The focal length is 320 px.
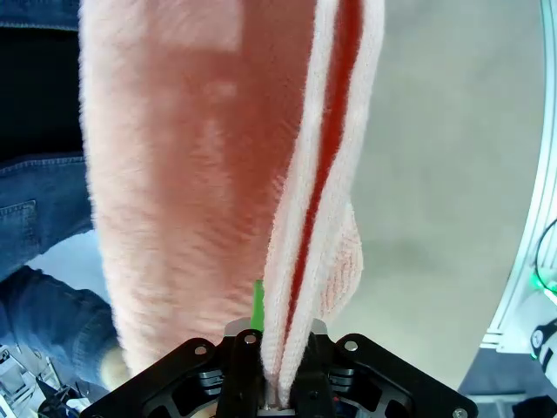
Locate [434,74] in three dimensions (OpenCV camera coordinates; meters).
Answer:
(0.237, -0.211, 0.405)

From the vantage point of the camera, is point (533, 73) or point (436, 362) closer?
point (533, 73)

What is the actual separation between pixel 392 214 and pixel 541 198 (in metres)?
0.39

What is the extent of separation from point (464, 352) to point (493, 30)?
0.58 metres

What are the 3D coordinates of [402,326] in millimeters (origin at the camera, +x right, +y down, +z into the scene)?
(229, 208, 525)

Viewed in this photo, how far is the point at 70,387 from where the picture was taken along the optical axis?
2588 millimetres

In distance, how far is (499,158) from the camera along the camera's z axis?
1.336 ft

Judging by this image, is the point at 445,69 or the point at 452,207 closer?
the point at 445,69

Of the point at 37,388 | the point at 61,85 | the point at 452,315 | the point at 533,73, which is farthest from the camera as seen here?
the point at 37,388

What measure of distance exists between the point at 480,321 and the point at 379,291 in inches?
8.48

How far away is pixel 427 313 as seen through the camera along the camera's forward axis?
0.51 metres

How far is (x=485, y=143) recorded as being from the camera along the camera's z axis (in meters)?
0.41

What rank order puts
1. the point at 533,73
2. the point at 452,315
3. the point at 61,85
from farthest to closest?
the point at 452,315 > the point at 533,73 > the point at 61,85

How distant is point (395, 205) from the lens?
475 mm

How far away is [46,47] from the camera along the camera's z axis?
9.62 inches

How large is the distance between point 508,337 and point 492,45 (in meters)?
0.67

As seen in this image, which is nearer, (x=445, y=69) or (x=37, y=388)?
(x=445, y=69)

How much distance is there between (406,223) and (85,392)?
357.2cm

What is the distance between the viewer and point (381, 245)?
0.50m

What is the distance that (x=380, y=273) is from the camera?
510mm

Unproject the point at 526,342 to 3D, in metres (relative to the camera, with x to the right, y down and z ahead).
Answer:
(0.631, 0.327, 0.574)

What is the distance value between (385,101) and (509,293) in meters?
0.54

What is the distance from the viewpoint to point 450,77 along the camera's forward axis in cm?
39.9
